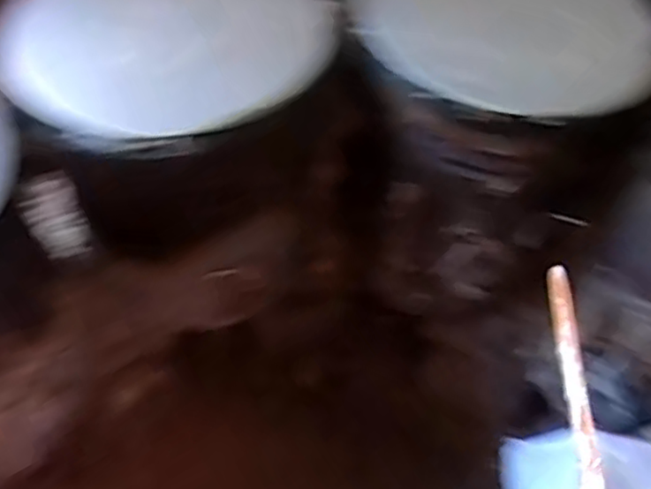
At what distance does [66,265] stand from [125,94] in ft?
1.191

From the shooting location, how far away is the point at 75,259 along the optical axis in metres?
1.000

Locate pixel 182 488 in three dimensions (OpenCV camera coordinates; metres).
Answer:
(-0.268, 0.457, 1.266)

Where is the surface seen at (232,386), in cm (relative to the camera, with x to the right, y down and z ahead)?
(-18.1, 27.6, 131.5)

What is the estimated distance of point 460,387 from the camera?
48.85 inches

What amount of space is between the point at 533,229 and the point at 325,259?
0.368 m

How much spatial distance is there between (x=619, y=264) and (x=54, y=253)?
81.0 cm

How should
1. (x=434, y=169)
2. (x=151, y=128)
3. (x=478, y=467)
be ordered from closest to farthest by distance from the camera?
(x=151, y=128)
(x=434, y=169)
(x=478, y=467)

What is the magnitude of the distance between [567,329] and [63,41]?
609 mm

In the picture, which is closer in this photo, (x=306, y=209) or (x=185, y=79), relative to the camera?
(x=185, y=79)

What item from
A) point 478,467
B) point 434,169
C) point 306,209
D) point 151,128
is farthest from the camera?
point 478,467

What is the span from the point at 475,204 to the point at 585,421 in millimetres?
414

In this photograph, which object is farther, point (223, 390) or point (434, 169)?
point (223, 390)

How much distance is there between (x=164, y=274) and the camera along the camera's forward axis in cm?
98.5

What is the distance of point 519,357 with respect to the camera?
1150 millimetres

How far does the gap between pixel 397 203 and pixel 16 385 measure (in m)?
0.566

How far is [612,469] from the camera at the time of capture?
757 millimetres

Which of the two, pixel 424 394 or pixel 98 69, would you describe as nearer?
pixel 98 69

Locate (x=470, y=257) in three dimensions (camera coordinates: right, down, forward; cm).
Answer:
(21.9, 1.9, 101.3)

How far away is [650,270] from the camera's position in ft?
2.749

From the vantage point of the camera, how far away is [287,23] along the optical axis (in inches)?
31.00

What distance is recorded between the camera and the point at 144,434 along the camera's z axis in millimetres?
1255

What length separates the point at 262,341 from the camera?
1.385m
